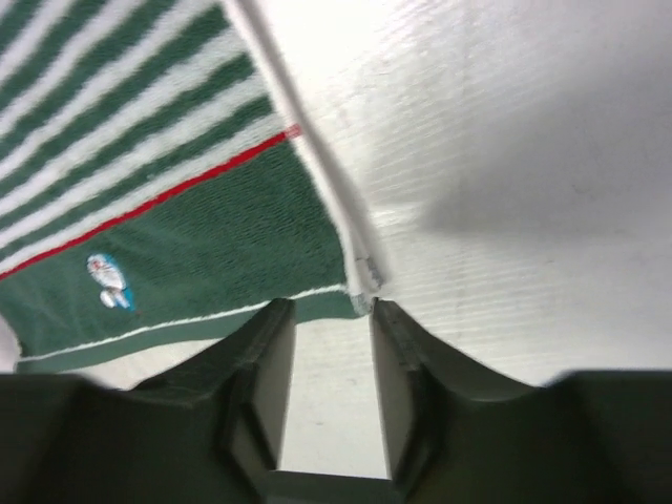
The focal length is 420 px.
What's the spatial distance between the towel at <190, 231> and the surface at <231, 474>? 162 mm
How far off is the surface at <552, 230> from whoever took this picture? 150 mm
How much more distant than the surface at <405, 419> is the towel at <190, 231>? 125 mm
